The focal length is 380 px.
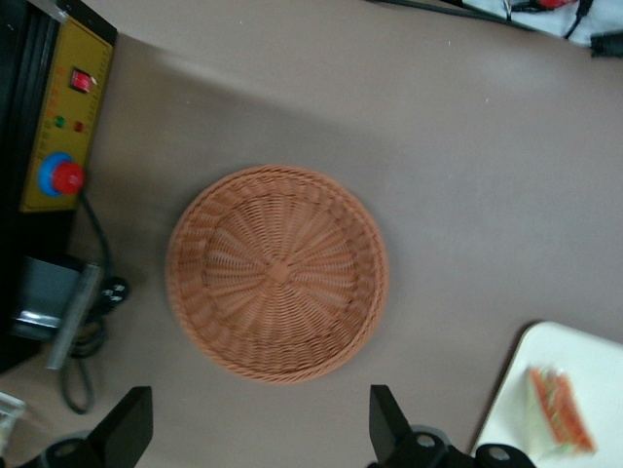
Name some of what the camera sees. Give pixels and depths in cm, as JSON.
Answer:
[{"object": "round woven basket", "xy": [277, 271], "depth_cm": 53.7}, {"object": "tray", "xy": [585, 362], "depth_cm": 55.2}, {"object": "sandwich", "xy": [557, 411], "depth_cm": 52.7}]

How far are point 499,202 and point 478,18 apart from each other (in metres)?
0.248

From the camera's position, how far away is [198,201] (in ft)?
1.615

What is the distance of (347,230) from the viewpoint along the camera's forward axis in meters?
0.516

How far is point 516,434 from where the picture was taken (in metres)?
0.567

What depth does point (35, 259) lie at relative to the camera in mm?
463

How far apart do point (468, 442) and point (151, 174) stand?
2.032 feet

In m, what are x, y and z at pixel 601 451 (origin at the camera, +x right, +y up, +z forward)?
(0.431, -0.320, 0.568)

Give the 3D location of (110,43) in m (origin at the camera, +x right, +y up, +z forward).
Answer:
(-0.267, 0.255, 0.491)

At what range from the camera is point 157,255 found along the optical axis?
0.552m

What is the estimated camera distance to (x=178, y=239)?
0.501 m

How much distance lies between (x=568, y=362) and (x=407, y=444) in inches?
22.97

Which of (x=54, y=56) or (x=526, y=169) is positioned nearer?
(x=54, y=56)

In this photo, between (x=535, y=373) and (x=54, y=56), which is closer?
(x=54, y=56)

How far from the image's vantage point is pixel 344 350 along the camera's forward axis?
0.511 metres

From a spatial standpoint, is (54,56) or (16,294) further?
(16,294)

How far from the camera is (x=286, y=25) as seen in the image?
1.681ft

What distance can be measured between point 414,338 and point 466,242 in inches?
6.29
